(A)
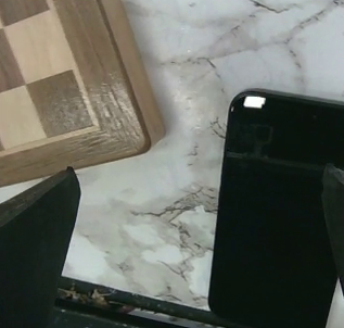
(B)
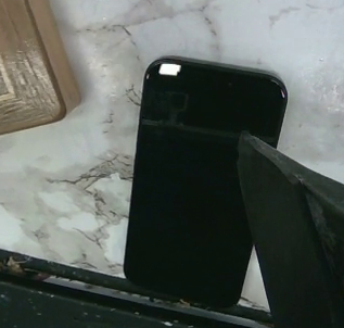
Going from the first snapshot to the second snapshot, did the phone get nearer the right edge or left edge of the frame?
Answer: Left edge.
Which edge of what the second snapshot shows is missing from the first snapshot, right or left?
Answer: Right.
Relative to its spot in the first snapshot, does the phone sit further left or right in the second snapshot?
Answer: Left.
